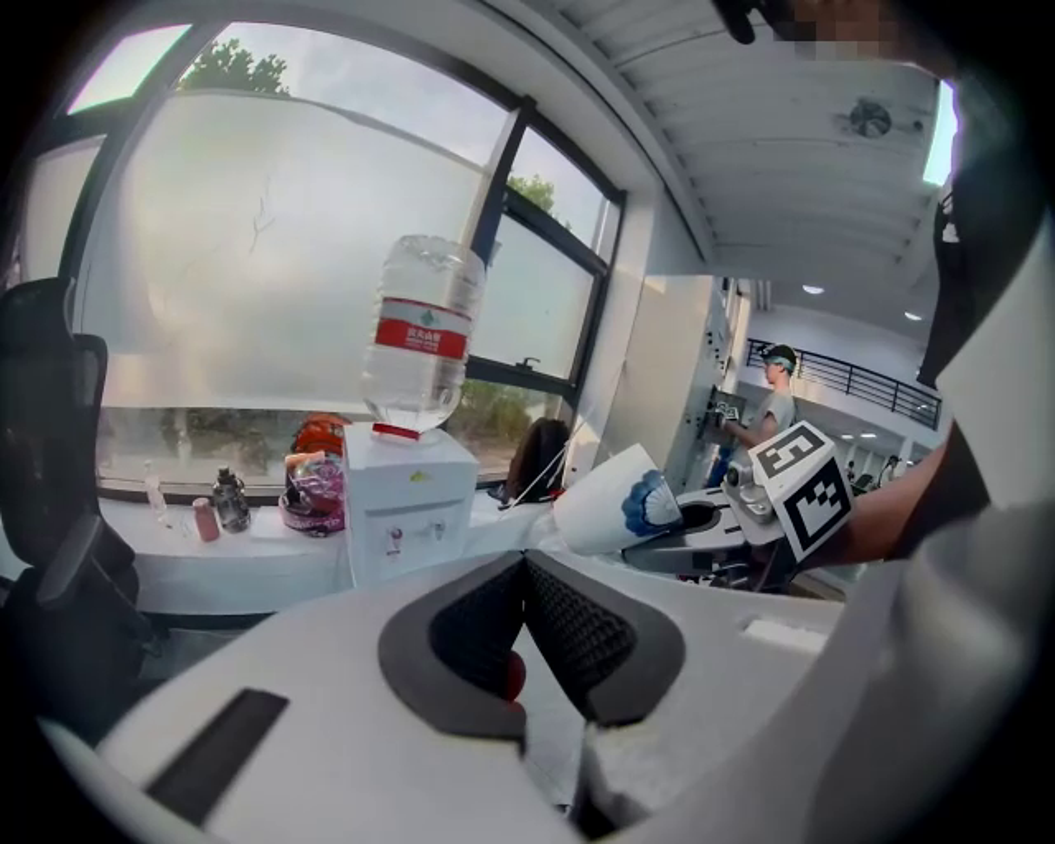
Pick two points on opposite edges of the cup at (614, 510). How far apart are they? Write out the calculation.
True size ≈ 7.3 cm
Edge pixels: (592, 469), (633, 545)
Apparent size = √((633 − 592)² + (545 − 469)²) = 86 px
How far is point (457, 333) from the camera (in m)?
0.520
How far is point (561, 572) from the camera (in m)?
0.081
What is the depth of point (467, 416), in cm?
134.2
